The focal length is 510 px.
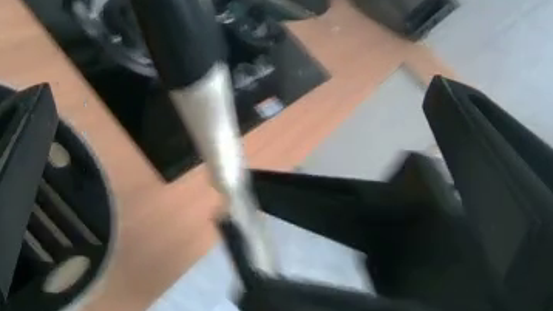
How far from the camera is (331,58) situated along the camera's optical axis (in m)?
1.250

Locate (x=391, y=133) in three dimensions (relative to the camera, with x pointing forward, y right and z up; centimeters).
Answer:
(183.0, 39.7, 7.9)

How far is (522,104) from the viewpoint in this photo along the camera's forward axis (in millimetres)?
1916

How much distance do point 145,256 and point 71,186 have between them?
0.286m

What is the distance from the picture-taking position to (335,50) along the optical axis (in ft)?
4.315

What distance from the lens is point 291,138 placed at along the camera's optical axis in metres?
0.876

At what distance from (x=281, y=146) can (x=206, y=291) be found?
37.36 inches

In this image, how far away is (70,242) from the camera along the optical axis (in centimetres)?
24.7

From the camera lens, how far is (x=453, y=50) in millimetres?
1933

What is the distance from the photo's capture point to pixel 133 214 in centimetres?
55.5

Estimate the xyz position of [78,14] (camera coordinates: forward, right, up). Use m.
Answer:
(0.639, -0.267, 0.190)

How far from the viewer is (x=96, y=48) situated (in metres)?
0.646

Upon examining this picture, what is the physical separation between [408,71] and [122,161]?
136.1cm

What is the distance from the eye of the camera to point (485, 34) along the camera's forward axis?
1877 millimetres

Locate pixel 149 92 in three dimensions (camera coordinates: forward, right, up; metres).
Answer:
(0.670, -0.174, 0.087)
